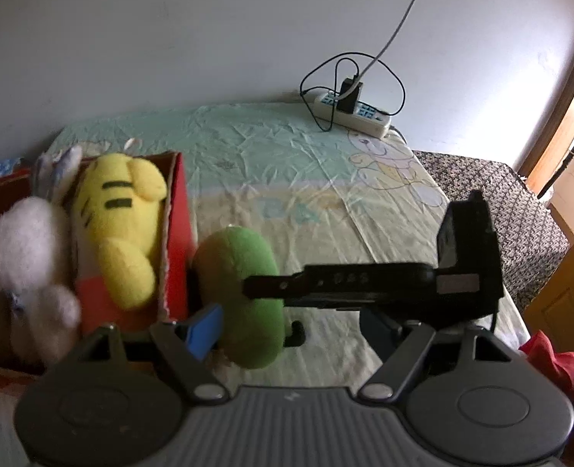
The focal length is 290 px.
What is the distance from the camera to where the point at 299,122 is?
1.782 ft

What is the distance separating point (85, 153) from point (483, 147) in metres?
1.179

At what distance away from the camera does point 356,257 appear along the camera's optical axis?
339mm

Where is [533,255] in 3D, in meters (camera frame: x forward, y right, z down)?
(0.596, 0.706, 0.058)

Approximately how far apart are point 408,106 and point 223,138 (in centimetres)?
51.5

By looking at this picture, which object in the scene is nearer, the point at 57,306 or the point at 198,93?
the point at 57,306

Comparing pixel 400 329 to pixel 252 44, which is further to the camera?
pixel 252 44

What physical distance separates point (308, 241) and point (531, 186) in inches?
52.01

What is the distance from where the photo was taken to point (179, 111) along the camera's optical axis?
1.748ft

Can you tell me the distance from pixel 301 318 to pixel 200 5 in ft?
1.827

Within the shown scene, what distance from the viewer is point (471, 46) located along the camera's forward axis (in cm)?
53.6

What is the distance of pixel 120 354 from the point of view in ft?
0.221

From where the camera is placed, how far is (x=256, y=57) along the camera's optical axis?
1.680ft

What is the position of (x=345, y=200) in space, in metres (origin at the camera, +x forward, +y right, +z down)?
(0.400, 0.082, -0.046)

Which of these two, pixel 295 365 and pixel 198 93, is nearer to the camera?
pixel 295 365

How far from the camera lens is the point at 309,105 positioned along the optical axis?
59.8 cm

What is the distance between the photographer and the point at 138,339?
8.1 cm
